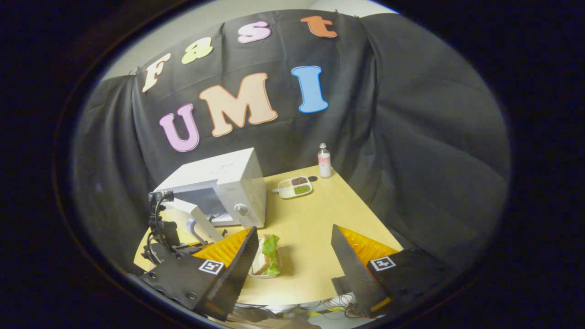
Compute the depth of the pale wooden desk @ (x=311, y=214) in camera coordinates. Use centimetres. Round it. 55 cm
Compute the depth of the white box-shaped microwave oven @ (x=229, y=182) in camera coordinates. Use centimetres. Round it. 40 cm
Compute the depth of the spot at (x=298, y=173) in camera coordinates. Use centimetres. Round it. 87 cm
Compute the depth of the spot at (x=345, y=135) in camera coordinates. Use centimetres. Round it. 86 cm
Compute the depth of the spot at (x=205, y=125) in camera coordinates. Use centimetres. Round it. 68 cm
